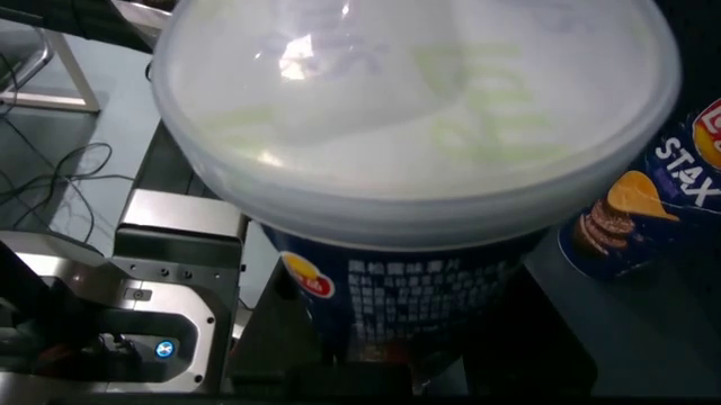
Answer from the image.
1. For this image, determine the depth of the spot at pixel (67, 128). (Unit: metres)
1.41 m
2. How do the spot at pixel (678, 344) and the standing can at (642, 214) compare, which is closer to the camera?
the standing can at (642, 214)
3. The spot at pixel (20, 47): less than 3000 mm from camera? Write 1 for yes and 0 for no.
1
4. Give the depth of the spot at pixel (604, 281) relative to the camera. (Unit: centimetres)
33 cm
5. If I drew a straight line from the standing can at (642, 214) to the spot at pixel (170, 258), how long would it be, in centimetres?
46 cm
